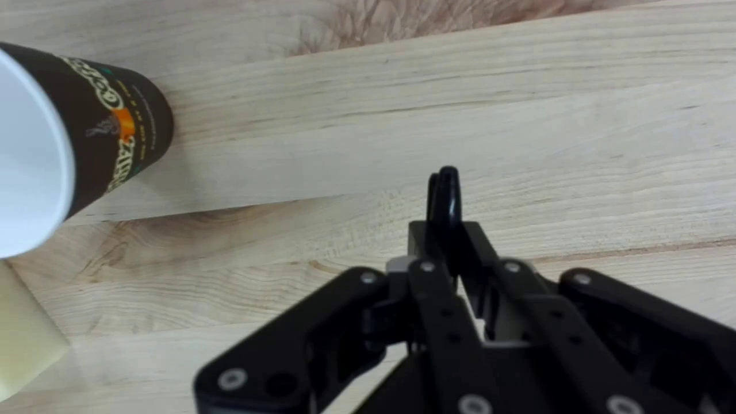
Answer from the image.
- the surface at (558, 167) observed depth: 25.5 centimeters
- more remote of the surface at (429, 289) and the surface at (544, 331): The surface at (429, 289)
- the surface at (362, 195) depth value: 26.7 centimeters
- the surface at (252, 261) depth estimate: 28.5 centimeters
- sensor-to-surface at (303, 229) distance: 27.6 centimeters
